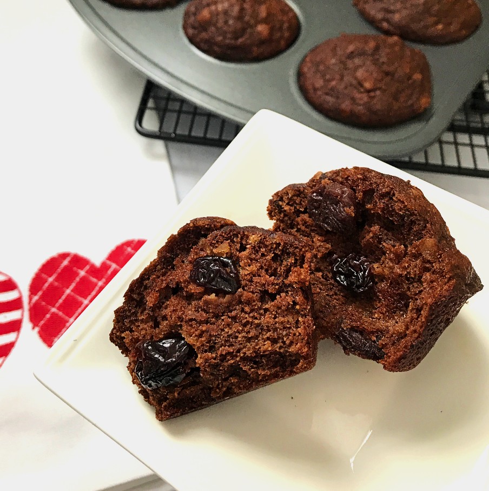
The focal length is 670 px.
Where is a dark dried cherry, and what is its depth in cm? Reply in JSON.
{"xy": [163, 361], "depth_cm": 20.0}
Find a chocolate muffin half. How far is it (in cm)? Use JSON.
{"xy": [377, 263], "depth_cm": 21.3}
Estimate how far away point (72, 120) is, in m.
0.313
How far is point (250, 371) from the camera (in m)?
0.202
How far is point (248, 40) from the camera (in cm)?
30.6
